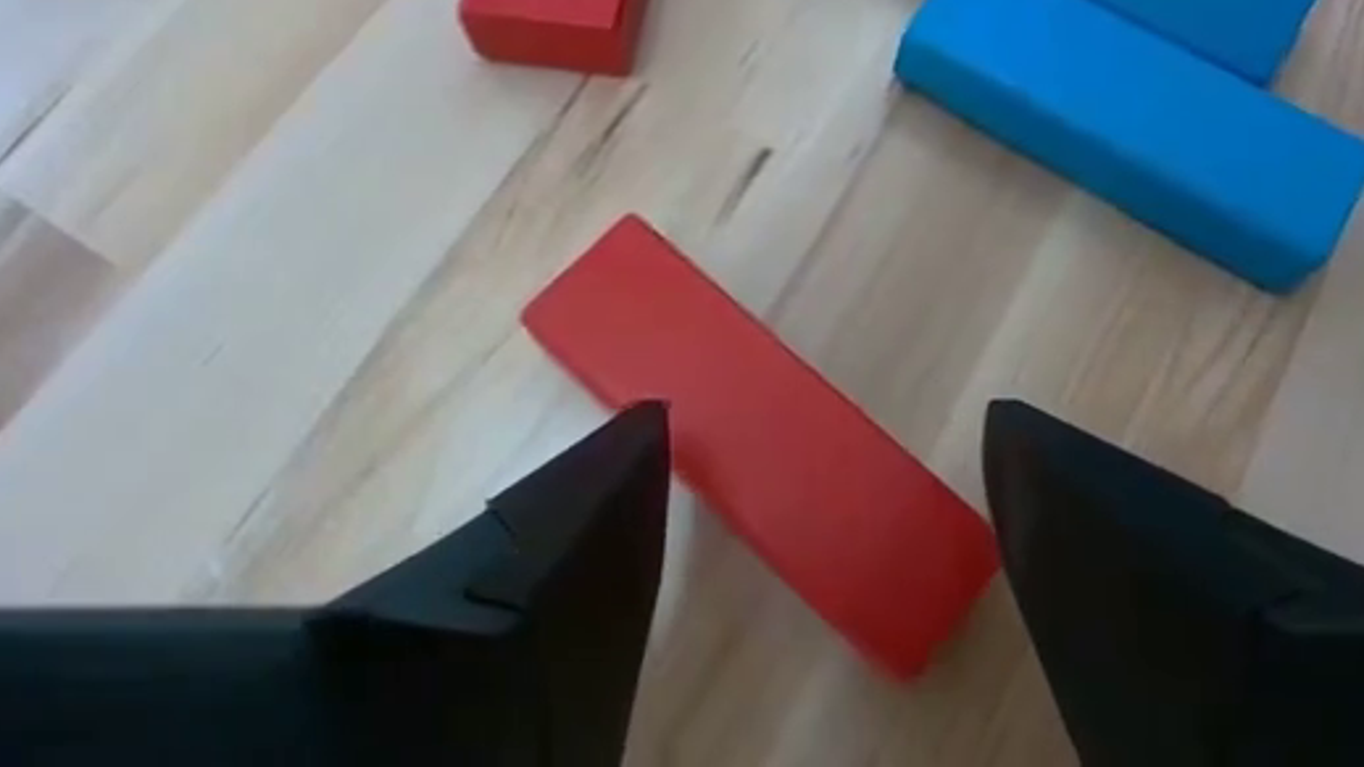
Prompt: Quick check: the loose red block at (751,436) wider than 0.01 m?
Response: Yes.

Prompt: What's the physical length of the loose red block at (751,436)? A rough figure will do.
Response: I'd guess 0.08 m.

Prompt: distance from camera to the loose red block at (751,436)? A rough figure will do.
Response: Roughly 0.13 m from the viewpoint.

